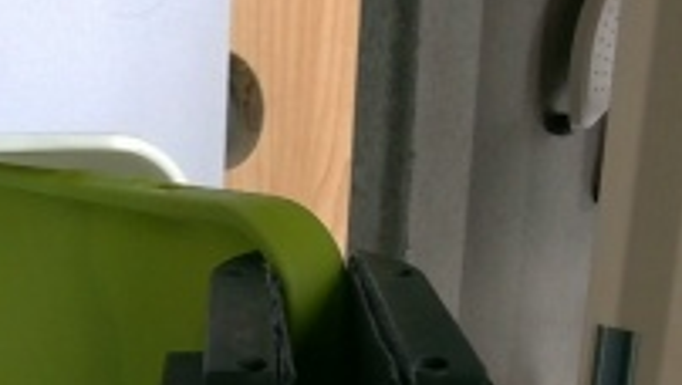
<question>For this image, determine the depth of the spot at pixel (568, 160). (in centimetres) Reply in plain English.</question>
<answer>The z-distance from the camera to the spot at pixel (568, 160) is 189 centimetres.</answer>
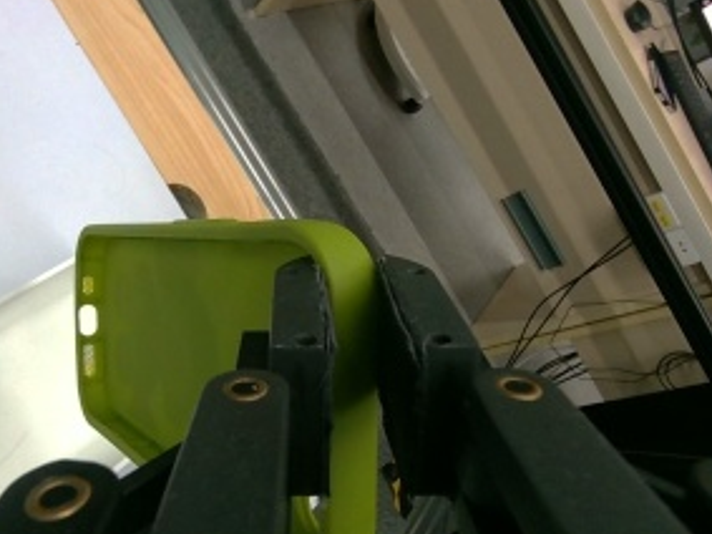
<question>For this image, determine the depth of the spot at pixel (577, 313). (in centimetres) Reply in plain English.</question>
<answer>The z-distance from the camera to the spot at pixel (577, 313) is 141 centimetres.</answer>
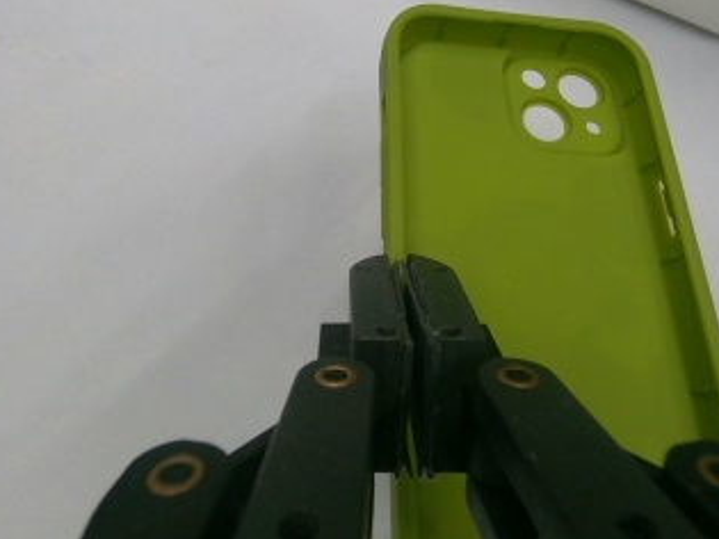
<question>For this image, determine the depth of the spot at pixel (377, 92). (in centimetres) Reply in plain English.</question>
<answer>The z-distance from the camera to the spot at pixel (377, 92) is 24 centimetres.</answer>
